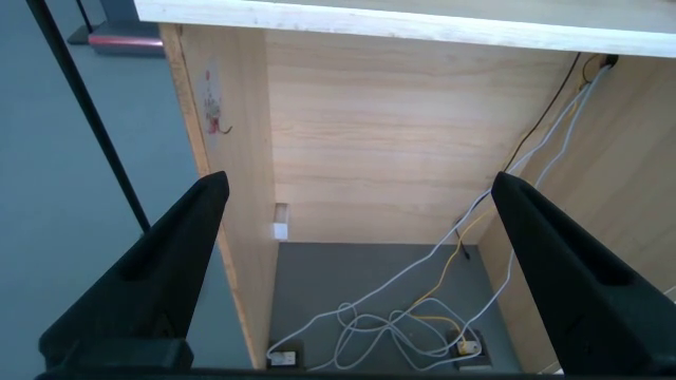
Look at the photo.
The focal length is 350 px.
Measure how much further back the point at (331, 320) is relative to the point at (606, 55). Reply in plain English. The additional distance from the camera to the point at (331, 320), beyond the point at (606, 55), is 11.9 in.
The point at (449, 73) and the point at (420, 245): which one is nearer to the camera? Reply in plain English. Between the point at (420, 245) and the point at (449, 73), the nearer to the camera turns out to be the point at (449, 73).
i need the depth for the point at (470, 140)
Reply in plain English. The point at (470, 140) appears at a camera distance of 37.3 in.
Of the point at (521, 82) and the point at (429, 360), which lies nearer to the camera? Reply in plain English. In the comparison between the point at (521, 82) and the point at (429, 360), the closer to the camera is the point at (521, 82).
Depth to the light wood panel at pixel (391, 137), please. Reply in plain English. Measured from the camera, the light wood panel at pixel (391, 137) is 36.3 in away.
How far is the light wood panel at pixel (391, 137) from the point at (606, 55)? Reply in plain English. distance from the light wood panel at pixel (391, 137) to the point at (606, 55) is roughly 19.1 in
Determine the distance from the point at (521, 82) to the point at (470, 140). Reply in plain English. Straight-line distance, the point at (521, 82) to the point at (470, 140): 7.1 in.
